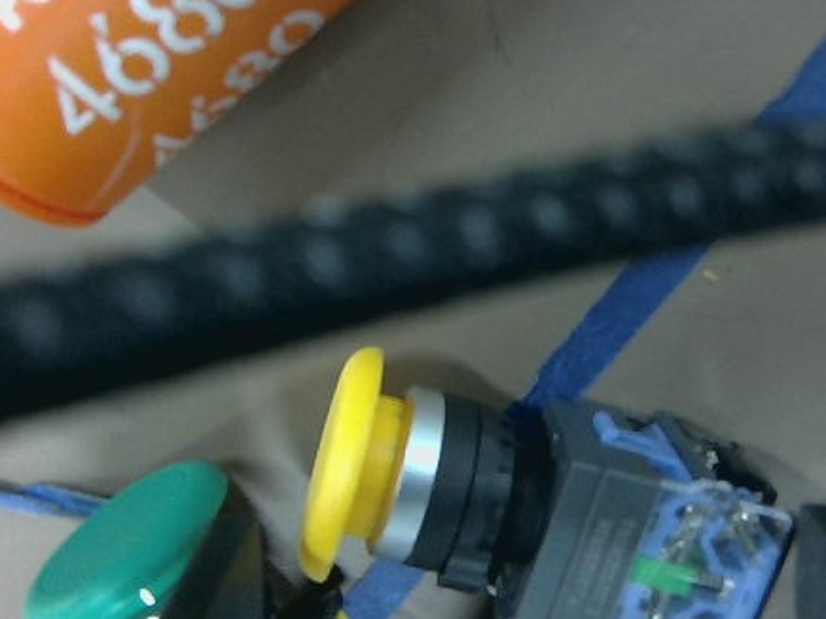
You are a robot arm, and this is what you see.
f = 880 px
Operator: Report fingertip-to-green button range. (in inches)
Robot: About 2.8 in straight-line.
